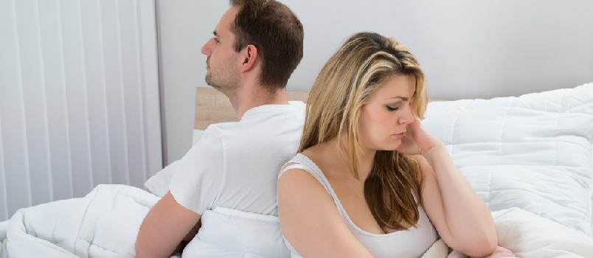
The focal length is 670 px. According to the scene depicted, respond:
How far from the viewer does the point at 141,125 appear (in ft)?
9.56

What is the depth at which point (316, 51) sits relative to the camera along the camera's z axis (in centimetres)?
247

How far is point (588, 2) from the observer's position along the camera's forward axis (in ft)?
6.58

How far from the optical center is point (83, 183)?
269 centimetres

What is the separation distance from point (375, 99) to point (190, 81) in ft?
5.56

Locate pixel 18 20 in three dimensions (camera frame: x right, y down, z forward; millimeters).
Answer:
(-968, -379, 2344)

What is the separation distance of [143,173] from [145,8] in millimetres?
720

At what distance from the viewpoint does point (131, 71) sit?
111 inches

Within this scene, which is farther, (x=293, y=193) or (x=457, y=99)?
(x=457, y=99)

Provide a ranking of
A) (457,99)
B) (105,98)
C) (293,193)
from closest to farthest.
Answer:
(293,193) < (457,99) < (105,98)

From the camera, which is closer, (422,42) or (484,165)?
(484,165)

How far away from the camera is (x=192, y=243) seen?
1.50 m

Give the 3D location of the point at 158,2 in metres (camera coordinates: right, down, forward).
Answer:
(-0.58, -0.54, 2.86)

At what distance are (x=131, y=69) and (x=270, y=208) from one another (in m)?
1.58

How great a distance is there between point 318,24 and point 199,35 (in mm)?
595

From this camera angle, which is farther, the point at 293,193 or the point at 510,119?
the point at 510,119

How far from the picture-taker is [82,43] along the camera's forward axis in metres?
2.58

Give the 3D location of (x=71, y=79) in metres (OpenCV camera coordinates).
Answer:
(-0.86, -0.19, 2.56)

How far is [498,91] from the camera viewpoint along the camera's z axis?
218 centimetres

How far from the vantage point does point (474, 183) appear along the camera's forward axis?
1.69 meters

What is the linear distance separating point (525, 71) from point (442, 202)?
0.89 m

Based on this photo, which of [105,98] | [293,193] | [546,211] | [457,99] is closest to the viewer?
[293,193]

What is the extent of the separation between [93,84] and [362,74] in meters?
1.67
